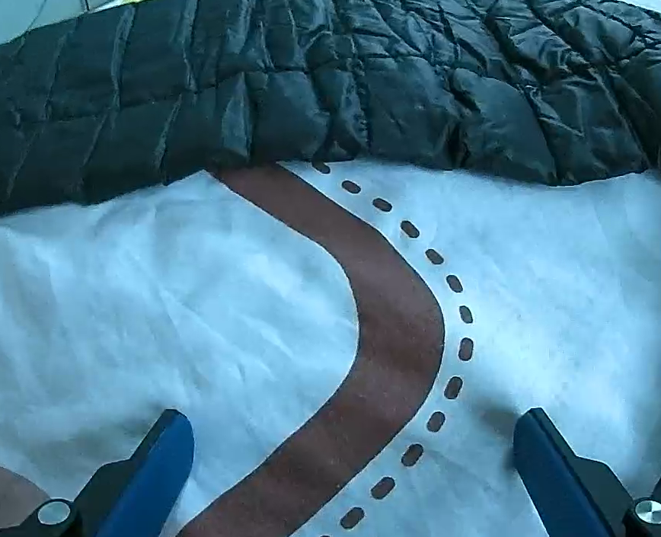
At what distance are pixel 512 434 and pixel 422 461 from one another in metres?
0.027

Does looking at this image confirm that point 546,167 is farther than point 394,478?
Yes

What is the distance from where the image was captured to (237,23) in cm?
22.3

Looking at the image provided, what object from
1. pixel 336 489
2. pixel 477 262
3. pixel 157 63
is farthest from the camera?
pixel 157 63

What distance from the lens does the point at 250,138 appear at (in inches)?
6.93

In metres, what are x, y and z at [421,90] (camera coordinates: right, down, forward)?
(0.036, -0.074, 0.180)

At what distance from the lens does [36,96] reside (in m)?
0.200

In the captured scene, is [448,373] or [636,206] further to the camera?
[636,206]

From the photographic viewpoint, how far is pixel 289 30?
213 millimetres

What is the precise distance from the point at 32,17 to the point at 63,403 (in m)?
1.639

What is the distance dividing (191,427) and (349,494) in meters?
0.046

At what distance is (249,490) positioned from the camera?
4.47 inches

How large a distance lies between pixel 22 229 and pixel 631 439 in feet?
0.782

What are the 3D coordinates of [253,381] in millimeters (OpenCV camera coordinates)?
(-22, 32, 131)

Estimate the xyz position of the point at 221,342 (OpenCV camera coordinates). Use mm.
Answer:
(-33, 22, 138)

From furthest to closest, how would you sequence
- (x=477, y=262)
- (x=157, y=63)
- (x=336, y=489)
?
1. (x=157, y=63)
2. (x=477, y=262)
3. (x=336, y=489)

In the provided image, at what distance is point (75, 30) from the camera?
9.22 inches

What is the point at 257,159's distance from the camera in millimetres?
176

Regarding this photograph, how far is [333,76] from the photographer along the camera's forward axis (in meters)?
0.186

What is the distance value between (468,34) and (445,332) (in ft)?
0.529

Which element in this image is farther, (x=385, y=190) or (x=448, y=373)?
(x=385, y=190)

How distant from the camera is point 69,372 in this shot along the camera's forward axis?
0.132 metres

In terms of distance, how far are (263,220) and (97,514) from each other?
113 millimetres
